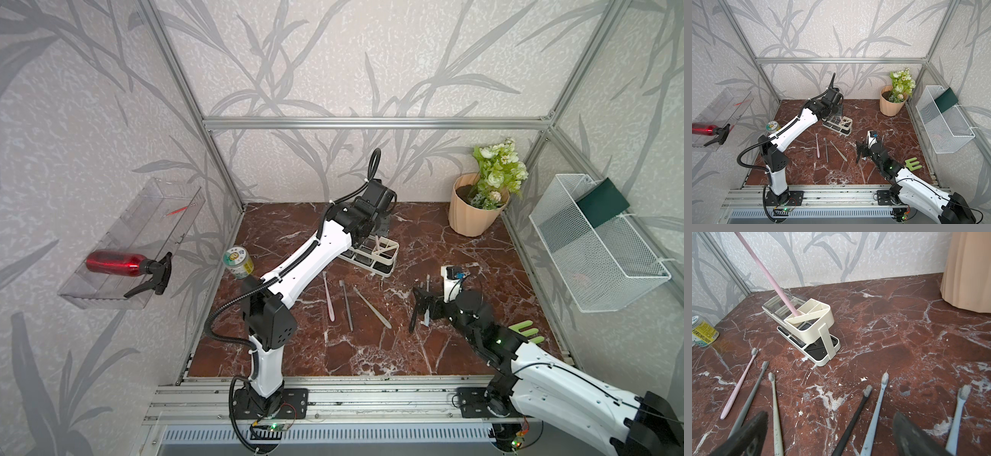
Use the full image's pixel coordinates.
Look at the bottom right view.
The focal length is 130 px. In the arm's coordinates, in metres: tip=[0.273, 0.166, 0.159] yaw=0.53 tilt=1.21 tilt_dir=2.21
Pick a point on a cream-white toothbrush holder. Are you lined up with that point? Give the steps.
Cream-white toothbrush holder: at (809, 329)
Where the gripper would land, going straight down: (854, 443)
Offset right in the image ≈ -0.050 m
Offset up in the image ≈ 0.146 m
Image right, in the arm's axes = (cos(yaw), sin(yaw)) = (cos(0.53), sin(0.53)) = (0.863, 0.506)
Image up, in the arm's axes = (-sin(yaw), cos(yaw)) = (-0.506, 0.863)
Move = offset right × image right + offset up × image up = -0.050 × (0.863, 0.506) + 0.146 × (-0.506, 0.863) = (-0.117, 0.101) m
New position = tip + move = (0.273, 0.166) + (-0.117, 0.101) = (0.156, 0.267) m
Distance to move = √((-0.117)² + 0.101²) = 0.155 m
Lined up (within 0.02 m)? 0.155 ≥ 0.02, so no
